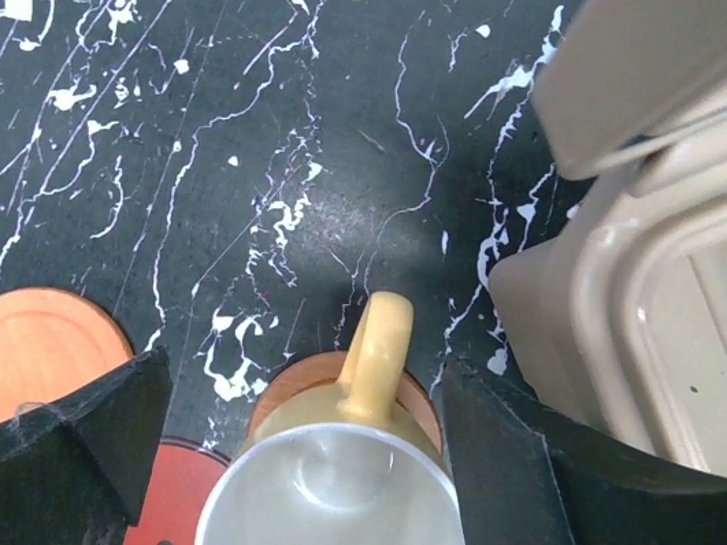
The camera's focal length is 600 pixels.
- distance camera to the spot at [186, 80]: 11 inches
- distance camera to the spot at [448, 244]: 11 inches
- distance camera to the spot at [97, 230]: 11 inches
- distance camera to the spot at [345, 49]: 11 inches
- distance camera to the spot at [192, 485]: 11 inches
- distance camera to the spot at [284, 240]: 11 inches
